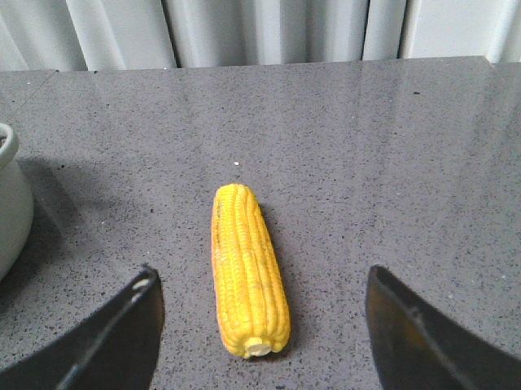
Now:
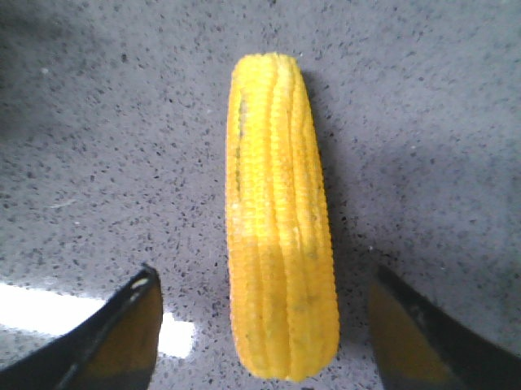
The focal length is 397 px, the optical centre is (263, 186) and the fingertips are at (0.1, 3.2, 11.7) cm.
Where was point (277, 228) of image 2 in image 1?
[240, 252]
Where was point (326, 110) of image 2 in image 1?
[273, 220]
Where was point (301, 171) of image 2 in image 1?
[254, 227]
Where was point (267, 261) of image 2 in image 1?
[236, 267]
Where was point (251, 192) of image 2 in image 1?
[225, 239]
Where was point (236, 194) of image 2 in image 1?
[217, 245]
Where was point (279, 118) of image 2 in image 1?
[239, 206]
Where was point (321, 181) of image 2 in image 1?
[269, 239]
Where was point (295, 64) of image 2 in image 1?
[248, 188]
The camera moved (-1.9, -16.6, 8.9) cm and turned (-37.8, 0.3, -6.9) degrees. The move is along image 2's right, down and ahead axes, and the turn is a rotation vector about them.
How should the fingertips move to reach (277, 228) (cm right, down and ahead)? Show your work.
Same point in image 1: (240, 252)
Lens distortion: small
Corrected for the turn = (240, 252) rotated by (37.8, -0.3, 6.9) degrees = (244, -32)
Disparity in y = -32 − 228 = -260 px
Pixels from centre = -32 − 186 = -218 px
Depth = (focal length × move down − pixels from centre × move ahead) / disparity = (397 × (-16.6) − (-218) × 8.9) / (-260) = (-6590.2 − (-1940.2)) / (-260) = -4650 / (-260) = 17.9 cm
Right of the camera = (x − centre x) × depth / focal length = (277 − 263) × 17.9 / 397 = 0.6 cm
Down from the camera = (y − centre y) × depth / focal length = (228 − 186) × 17.9 / 397 = 1.9 cm
From the fingertips = (right, down, depth) − fingertips = (0.6, 1.9, 17.9) − (0.1, 3.2, 11.7) = (0.5, -1.3, 6.2) cm
Between the fingers? no
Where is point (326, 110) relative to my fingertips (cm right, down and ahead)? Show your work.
Same point in image 1: (273, 220)
Lens distortion: small
Corrected for the turn = (273, 220) rotated by (37.8, -0.3, 6.9) degrees = (286, -69)
Disparity in y = -69 − 110 = -179 px
Pixels from centre = -69 − 186 = -255 px
Depth = (focal length × move down − pixels from centre × move ahead) / disparity = (397 × (-16.6) − (-255) × 8.9) / (-179) = (-6590.2 − (-2269.5)) / (-179) = -4320.7 / (-179) = 24.1 cm
Right of the camera = (x − centre x) × depth / focal length = (326 − 263) × 24.1 / 397 = 3.8 cm
Down from the camera = (y − centre y) × depth / focal length = (110 − 186) × 24.1 / 397 = -4.6 cm
From the fingertips = (right, down, depth) − fingertips = (3.8, -4.6, 24.1) − (0.1, 3.2, 11.7) = (3.7, -7.8, 12.4) cm
Between the fingers? no
